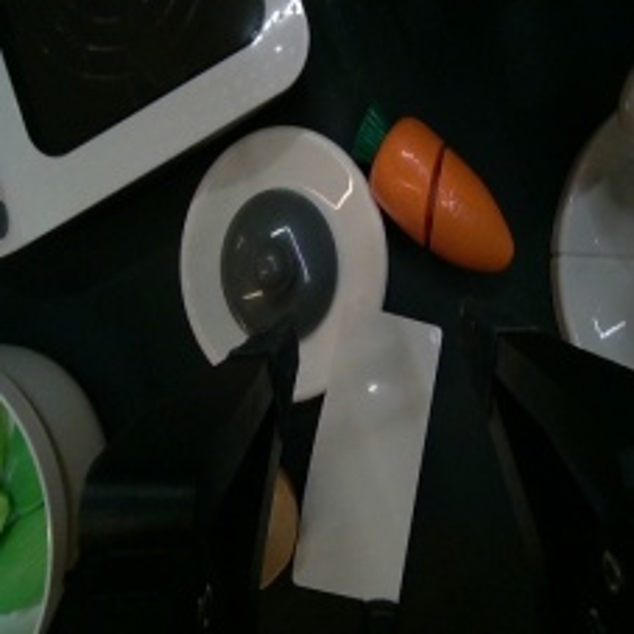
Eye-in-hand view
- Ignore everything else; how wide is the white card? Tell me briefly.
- That'd be about 5.2 centimetres.
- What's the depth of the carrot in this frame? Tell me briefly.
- 19.9 centimetres or so.
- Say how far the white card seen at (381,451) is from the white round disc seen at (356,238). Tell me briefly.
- Around 7.9 centimetres, point to point.
